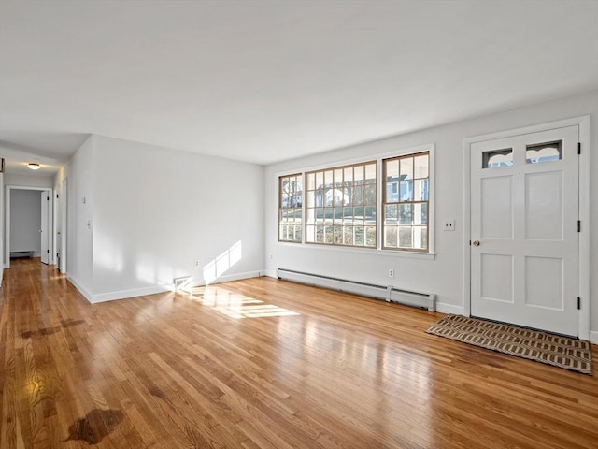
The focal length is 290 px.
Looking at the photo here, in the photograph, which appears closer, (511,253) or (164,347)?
(164,347)

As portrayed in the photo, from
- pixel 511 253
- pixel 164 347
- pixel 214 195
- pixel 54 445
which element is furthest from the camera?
pixel 214 195

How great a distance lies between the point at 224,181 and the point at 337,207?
8.07ft

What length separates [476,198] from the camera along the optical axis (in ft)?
12.5

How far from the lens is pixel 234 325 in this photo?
11.9ft

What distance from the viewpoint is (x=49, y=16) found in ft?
6.23

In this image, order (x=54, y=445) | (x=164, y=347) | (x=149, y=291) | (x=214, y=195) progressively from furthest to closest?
(x=214, y=195) → (x=149, y=291) → (x=164, y=347) → (x=54, y=445)

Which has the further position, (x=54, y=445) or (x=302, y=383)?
(x=302, y=383)

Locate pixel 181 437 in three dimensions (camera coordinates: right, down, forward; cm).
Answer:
(-69, 126, 172)

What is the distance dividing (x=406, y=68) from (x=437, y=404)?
2685mm

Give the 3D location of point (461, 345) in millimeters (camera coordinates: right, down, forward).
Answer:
(1680, 1254, 3012)

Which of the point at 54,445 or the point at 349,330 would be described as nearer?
the point at 54,445

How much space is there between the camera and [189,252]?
5.60m

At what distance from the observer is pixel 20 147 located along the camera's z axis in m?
5.21

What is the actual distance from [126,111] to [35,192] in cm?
939

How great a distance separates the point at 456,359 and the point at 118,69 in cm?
403

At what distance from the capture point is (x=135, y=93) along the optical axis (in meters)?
3.03

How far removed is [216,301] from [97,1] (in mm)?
3892

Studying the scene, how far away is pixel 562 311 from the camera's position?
321cm

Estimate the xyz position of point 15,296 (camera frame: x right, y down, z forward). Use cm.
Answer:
(-480, 123, 492)

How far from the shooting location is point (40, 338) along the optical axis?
3191 millimetres

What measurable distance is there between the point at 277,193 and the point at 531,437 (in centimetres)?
562

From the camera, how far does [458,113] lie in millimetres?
3645
